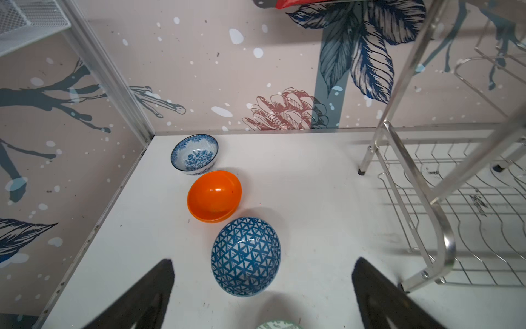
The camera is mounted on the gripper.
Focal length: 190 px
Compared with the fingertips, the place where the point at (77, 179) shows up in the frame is higher.
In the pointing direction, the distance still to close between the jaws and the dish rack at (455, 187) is 11.1 centimeters.
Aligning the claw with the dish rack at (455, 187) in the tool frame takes 22.4 centimeters right and 3.3 centimeters down.
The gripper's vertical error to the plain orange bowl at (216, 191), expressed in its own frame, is 16.0 centimeters down.
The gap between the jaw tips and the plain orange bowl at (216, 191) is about 34.5 centimeters.
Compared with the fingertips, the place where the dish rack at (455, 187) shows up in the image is higher.
